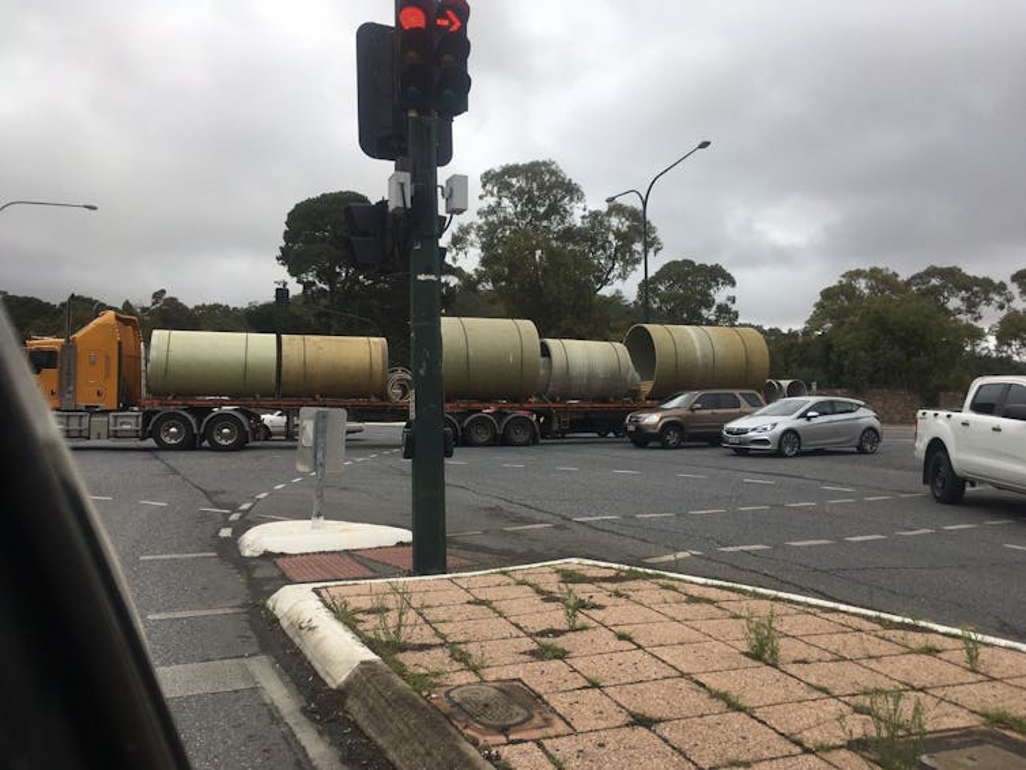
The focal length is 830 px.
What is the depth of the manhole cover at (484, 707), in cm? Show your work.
Opposite edges: (449, 702), (530, 707)
Real span: about 35.4 cm
Apparent span = sqrt((530 - 449)^2 + (707 - 702)^2) = 81 px
Distance = focal length * real span / apparent span = 830 * 35.4 / 81 = 362.7 cm
